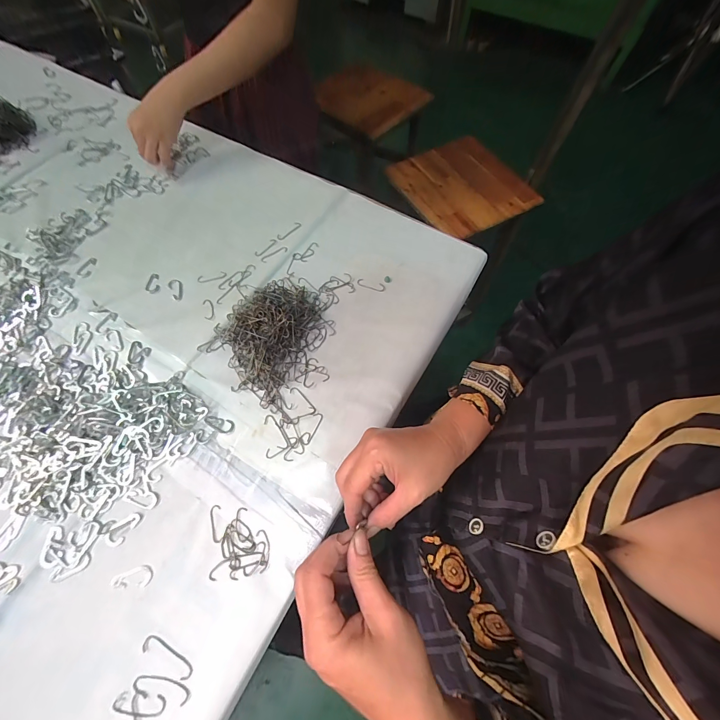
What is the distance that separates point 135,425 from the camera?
0.375m

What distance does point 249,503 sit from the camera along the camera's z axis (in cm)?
35.3

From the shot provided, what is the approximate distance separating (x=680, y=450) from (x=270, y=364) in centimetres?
36.7

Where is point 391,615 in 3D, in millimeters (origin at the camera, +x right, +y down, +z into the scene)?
(20, 165, 208)

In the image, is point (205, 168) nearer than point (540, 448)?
No

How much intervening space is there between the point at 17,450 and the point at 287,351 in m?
0.323

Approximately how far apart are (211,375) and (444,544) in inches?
13.53

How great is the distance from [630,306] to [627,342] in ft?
0.070

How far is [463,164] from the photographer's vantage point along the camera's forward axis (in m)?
0.861

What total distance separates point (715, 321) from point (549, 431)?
107mm

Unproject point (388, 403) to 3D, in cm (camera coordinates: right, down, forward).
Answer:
(3.6, 5.5, 40.7)

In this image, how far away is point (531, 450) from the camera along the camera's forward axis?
0.784 ft

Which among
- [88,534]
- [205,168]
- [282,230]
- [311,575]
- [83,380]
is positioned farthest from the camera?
[205,168]

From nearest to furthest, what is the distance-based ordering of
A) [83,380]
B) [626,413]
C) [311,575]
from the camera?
[626,413] → [311,575] → [83,380]

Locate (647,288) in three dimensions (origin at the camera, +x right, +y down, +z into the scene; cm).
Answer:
(16.2, -4.0, 18.1)

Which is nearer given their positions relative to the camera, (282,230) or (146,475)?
(146,475)

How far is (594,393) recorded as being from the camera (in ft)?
0.690

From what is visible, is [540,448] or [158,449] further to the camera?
[158,449]

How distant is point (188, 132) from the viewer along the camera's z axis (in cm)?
60.9

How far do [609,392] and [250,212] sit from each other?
1.753ft

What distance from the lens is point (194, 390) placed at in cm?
40.8

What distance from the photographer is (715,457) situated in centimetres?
14.2

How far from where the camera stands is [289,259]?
49.4 centimetres
